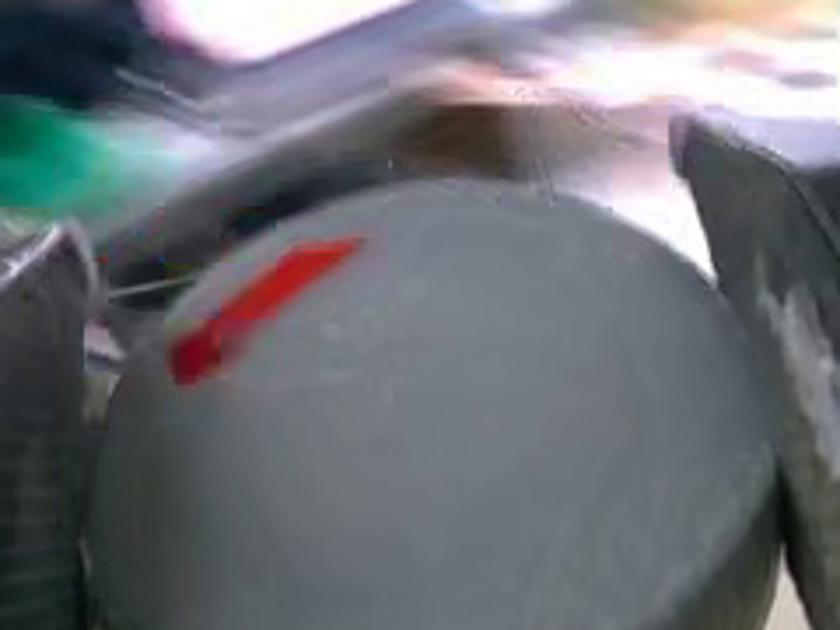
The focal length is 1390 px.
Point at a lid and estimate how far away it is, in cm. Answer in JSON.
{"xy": [432, 502], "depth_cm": 8.3}
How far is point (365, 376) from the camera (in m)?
0.092
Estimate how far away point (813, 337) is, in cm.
7.6
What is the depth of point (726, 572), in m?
0.077
